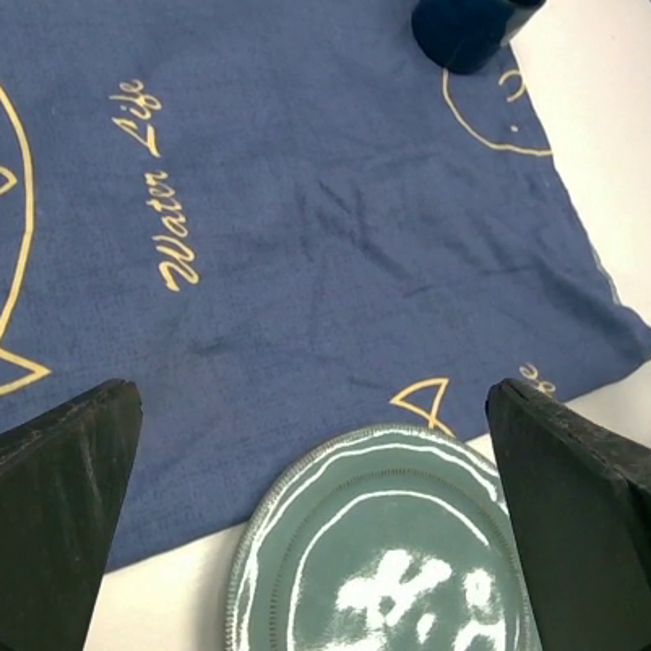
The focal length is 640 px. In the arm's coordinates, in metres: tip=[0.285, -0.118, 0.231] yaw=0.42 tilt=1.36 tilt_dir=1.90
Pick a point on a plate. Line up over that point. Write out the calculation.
Plate: at (375, 582)
Spot straight below the gripper: (159, 514)
Offset right in the picture ≈ 0.128 m
Offset up in the picture ≈ -0.030 m
Picture right, in the arm's axes = (cos(yaw), sin(yaw)) = (cos(0.42), sin(0.42)) = (0.913, 0.408)
Picture up, in the arm's axes = (-sin(yaw), cos(yaw)) = (-0.408, 0.913)
Move = offset right × picture right + offset up × picture up = 0.128 × (0.913, 0.408) + (-0.030) × (-0.408, 0.913) = (0.129, 0.025) m
Goal = tip + move = (0.285, -0.118) + (0.129, 0.025) = (0.414, -0.093) m
Length of the move = √(0.129² + 0.025²) = 0.131 m
Lined up to begin with (within 0.02 m)? 0.131 ≥ 0.02, so no
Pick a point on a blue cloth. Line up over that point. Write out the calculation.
Blue cloth: at (195, 177)
Spot straight below the gripper: (159, 514)
Offset right in the picture ≈ -0.003 m
Offset up in the picture ≈ 0.205 m
Picture right, in the arm's axes = (cos(yaw), sin(yaw)) = (cos(0.42), sin(0.42)) = (0.913, 0.408)
Picture up, in the arm's axes = (-sin(yaw), cos(yaw)) = (-0.408, 0.913)
Move = offset right × picture right + offset up × picture up = -0.003 × (0.913, 0.408) + 0.205 × (-0.408, 0.913) = (-0.086, 0.186) m
Goal = tip + move = (0.285, -0.118) + (-0.086, 0.186) = (0.199, 0.068) m
Length of the move = √((-0.086)² + 0.186²) = 0.205 m
Lined up to begin with (within 0.02 m)? 0.205 ≥ 0.02, so no
